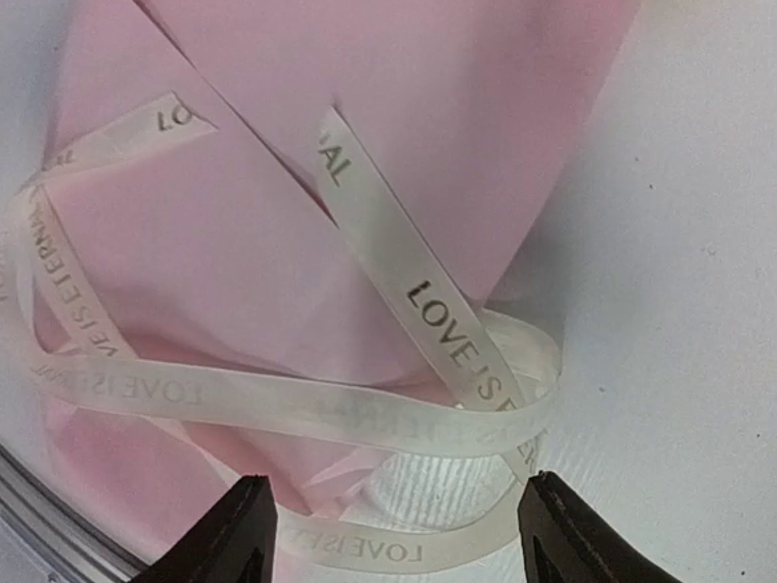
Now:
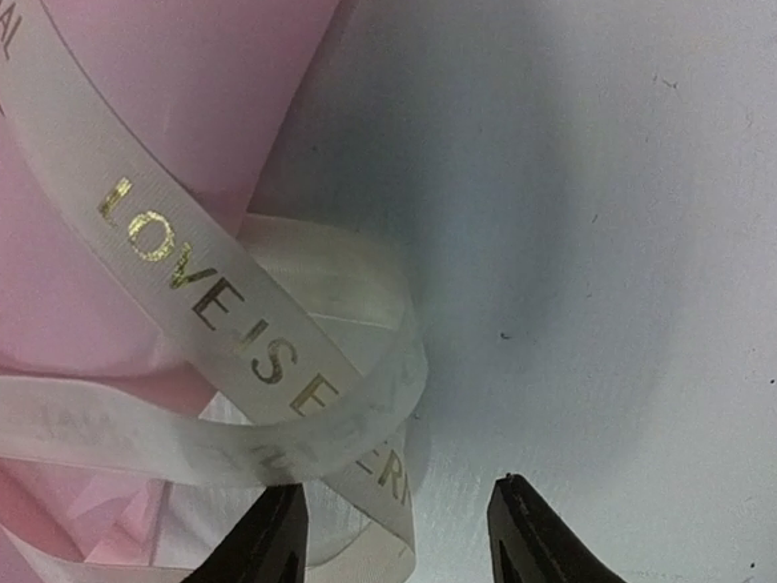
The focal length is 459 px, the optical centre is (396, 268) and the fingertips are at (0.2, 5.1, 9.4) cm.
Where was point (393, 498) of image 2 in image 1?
[529, 473]
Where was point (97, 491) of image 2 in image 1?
[348, 464]
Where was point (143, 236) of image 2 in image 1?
[431, 313]
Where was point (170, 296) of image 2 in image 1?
[439, 347]
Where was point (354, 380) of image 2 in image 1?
[524, 404]
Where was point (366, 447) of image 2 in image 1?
[524, 440]
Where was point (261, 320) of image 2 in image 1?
[486, 366]
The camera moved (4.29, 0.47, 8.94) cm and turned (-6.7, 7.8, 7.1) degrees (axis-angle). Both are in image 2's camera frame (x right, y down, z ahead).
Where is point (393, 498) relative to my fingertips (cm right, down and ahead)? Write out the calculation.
Same point in image 1: (529, 473)
Lens distortion: too large to triangulate
Depth ≈ 10.2 cm
Right of the camera ≈ -0.1 cm
Down from the camera ≈ 5.6 cm
From the fingertips = (right, down, depth) − fingertips = (-0.1, 5.6, 10.2) − (0.2, 5.1, 9.4) = (-0.3, 0.5, 0.8) cm
Between the fingers? maybe
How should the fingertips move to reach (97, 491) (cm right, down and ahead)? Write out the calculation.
Same point in image 1: (348, 464)
Lens distortion: too large to triangulate
Depth ≈ 8.8 cm
Right of the camera ≈ -7.4 cm
Down from the camera ≈ 5.6 cm
From the fingertips = (right, down, depth) − fingertips = (-7.4, 5.6, 8.8) − (0.2, 5.1, 9.4) = (-7.6, 0.5, -0.6) cm
Between the fingers? no
